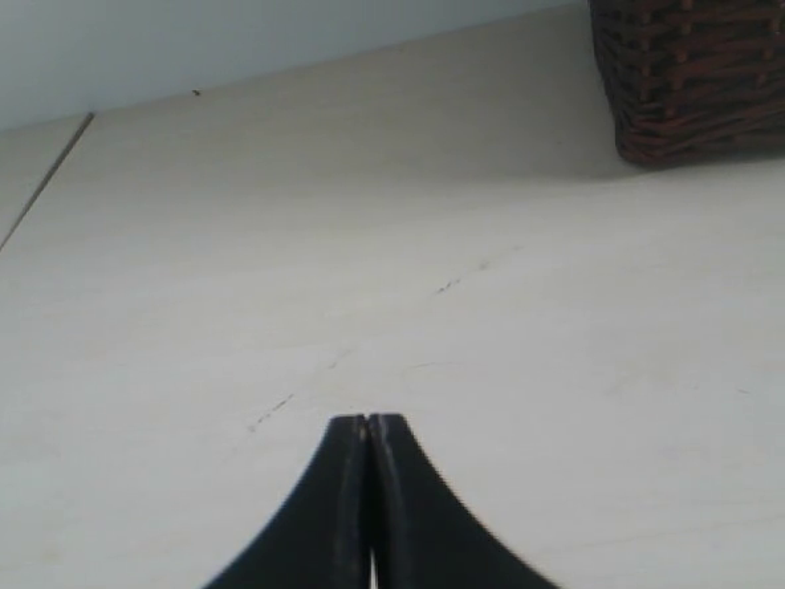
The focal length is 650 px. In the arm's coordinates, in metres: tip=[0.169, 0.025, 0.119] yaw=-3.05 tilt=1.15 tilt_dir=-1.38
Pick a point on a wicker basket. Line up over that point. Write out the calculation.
Wicker basket: at (692, 69)
Spot straight below the gripper: below the picture
Gap right in the picture ≈ 0.158 m
Gap up in the picture ≈ 0.266 m
Picture right, in the arm's axes = (cos(yaw), sin(yaw)) = (cos(-3.05), sin(-3.05)) = (-0.996, -0.091)
Picture up, in the arm's axes = (-sin(yaw), cos(yaw)) = (0.091, -0.996)
Move = gap right * picture right + gap up * picture up = 0.158 * (-0.996, -0.091) + 0.266 * (0.091, -0.996) = (-0.133, -0.279) m
Goal = tip + move = (0.169, 0.025) + (-0.133, -0.279) = (0.036, -0.254) m
Distance to move = sqrt((-0.133)^2 + (-0.279)^2) = 0.309 m
Lined up to begin with (within 0.02 m)? 0.309 >= 0.02, so no
